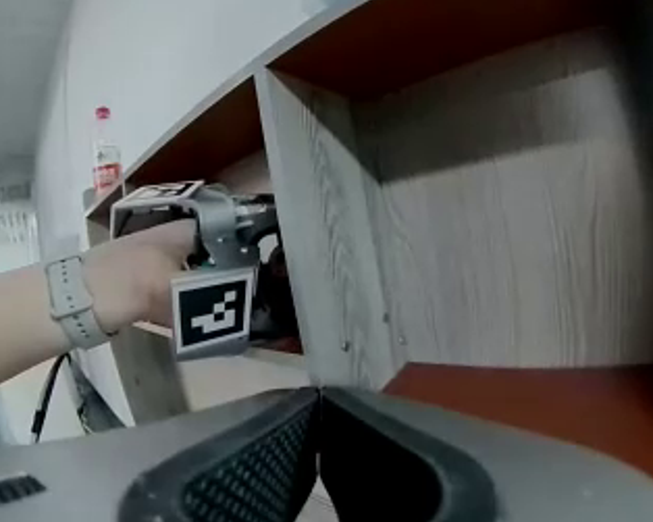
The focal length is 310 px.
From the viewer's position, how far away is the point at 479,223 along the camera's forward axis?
252 millimetres

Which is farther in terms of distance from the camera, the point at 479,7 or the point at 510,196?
the point at 510,196

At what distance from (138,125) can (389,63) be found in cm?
62.5

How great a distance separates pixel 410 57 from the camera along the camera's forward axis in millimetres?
207

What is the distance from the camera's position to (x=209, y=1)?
39.2 centimetres

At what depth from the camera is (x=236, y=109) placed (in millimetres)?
249

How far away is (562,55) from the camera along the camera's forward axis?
0.586 ft

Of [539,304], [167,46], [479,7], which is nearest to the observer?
[479,7]

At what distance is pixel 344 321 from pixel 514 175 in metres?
0.178

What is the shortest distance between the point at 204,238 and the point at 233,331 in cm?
6.7

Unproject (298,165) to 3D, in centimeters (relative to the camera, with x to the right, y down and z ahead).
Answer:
(-1.9, -6.7, 21.2)

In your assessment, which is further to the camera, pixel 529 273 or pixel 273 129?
pixel 529 273

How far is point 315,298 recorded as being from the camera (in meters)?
0.217

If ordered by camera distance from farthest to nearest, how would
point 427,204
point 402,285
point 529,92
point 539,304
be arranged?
point 402,285
point 427,204
point 539,304
point 529,92

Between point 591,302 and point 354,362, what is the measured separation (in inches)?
7.65

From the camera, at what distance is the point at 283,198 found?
0.203m

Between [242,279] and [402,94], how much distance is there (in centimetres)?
22.1

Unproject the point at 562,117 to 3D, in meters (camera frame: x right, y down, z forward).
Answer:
(0.179, -0.105, 0.192)

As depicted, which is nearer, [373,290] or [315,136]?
[315,136]

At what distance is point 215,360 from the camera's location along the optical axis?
1.868ft

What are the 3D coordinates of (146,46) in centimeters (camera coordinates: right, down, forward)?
(-39.3, -46.7, 53.9)

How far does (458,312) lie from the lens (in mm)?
278

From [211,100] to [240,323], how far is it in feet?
0.590
